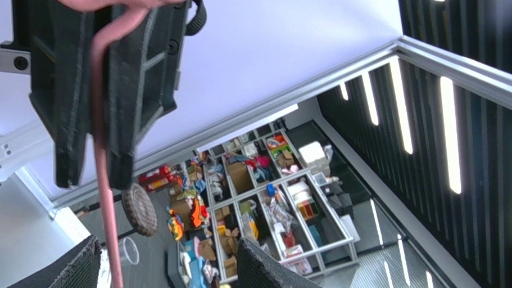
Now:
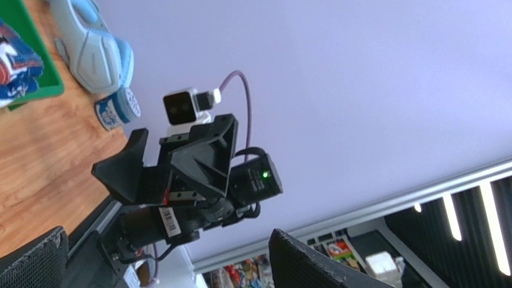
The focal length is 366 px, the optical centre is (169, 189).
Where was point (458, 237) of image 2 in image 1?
[375, 118]
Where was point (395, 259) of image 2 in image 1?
[324, 147]
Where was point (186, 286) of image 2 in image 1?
[39, 226]
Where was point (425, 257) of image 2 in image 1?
[351, 141]
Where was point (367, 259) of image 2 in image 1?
[300, 149]
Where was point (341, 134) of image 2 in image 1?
hidden
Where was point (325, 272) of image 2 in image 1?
on the gripper
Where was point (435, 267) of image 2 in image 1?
[359, 150]
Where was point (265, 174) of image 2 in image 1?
moved
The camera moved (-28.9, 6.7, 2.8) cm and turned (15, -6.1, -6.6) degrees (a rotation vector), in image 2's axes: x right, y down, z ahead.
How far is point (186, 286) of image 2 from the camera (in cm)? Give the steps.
Match in image 1: (39, 226)
Lens distortion: small
Without the rotation = (39, 226) rotated by (-15, 6.1, 6.6) degrees = (66, 311)
Disparity in x = 66 − 186 = -120 px
Pixels from centre = 66 − 169 = -103 px
Depth = (focal length × move right − pixels from centre × move ahead) / disparity = (366 × (-28.9) − (-103) × 2.8) / (-120) = (-10577.4 − (-288.4)) / (-120) = -10289 / (-120) = 85.7 cm
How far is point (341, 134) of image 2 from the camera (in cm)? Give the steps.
Match in image 1: hidden, so can't triangulate
Depth ≈ 81.6 cm
